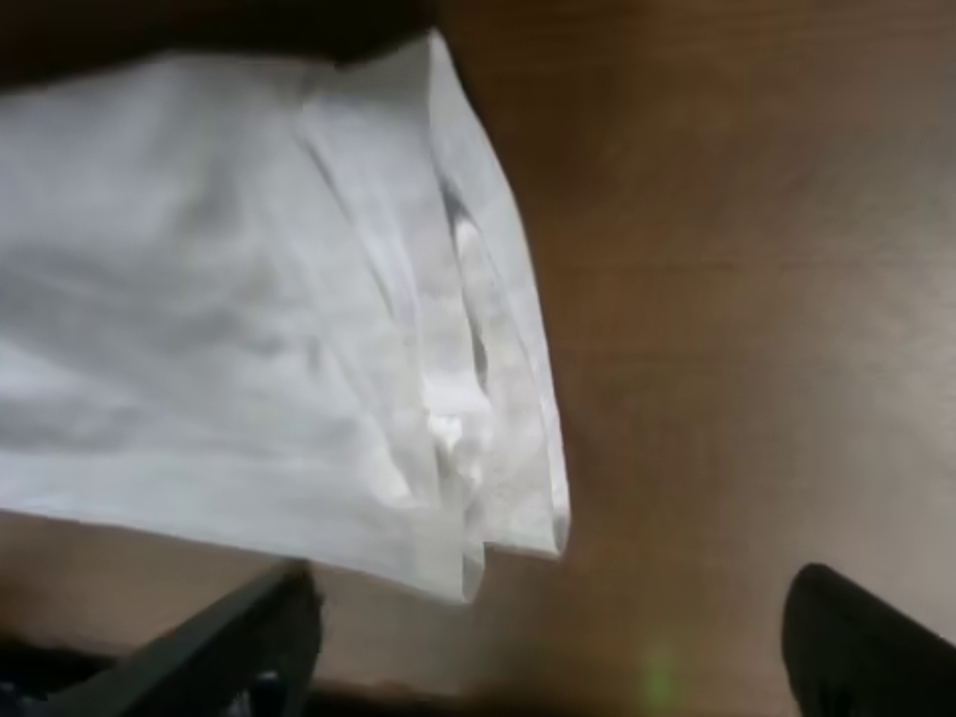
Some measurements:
Input: Determine if the white cloth near (236,351) is positioned left of the end effector. Reply YES or NO.
Output: YES
Input: how much further forward from the gripper tips to the white cloth near (236,351)
Measure in cm.
Output: 9.7
